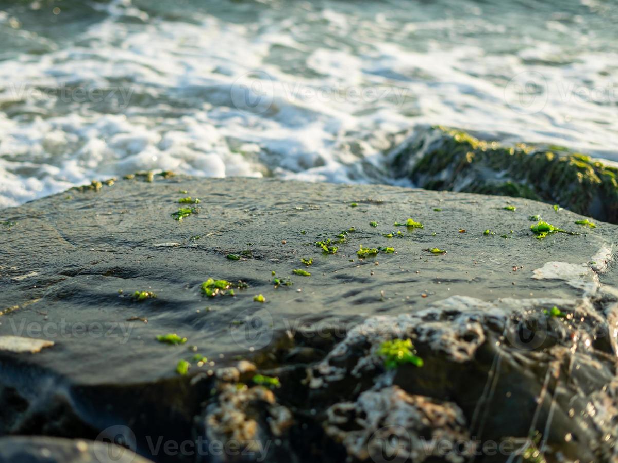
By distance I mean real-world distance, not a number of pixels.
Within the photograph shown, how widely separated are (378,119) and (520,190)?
2.55m

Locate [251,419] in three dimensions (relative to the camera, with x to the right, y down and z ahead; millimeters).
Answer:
(-210, 686, 2245)

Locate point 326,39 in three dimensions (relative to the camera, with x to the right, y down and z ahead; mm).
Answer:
(307, -3381, 10884)

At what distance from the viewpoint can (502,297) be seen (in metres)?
2.81

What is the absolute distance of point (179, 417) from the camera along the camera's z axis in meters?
2.24

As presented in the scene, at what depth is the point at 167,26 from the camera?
36.2 feet

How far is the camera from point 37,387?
2.34 metres

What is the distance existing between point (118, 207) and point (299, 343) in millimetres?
2336

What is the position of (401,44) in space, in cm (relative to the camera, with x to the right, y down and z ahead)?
(161, -327, 1084)

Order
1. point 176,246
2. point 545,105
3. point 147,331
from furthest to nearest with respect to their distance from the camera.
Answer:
point 545,105 → point 176,246 → point 147,331

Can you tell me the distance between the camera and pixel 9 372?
241 centimetres

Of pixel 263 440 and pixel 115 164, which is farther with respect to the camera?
pixel 115 164

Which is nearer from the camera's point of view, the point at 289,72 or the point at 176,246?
the point at 176,246

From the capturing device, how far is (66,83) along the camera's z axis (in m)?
8.17

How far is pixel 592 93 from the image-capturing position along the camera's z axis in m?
8.61

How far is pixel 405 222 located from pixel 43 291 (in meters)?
2.17

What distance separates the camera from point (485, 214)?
4153 mm

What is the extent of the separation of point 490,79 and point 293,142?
3938mm

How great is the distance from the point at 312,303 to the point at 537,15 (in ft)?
39.4

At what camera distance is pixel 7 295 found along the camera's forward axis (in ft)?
9.94

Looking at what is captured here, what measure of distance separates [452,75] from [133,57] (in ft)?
15.9

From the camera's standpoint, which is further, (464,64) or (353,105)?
(464,64)

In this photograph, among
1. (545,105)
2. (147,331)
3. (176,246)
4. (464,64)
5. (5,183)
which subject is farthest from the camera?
(464,64)
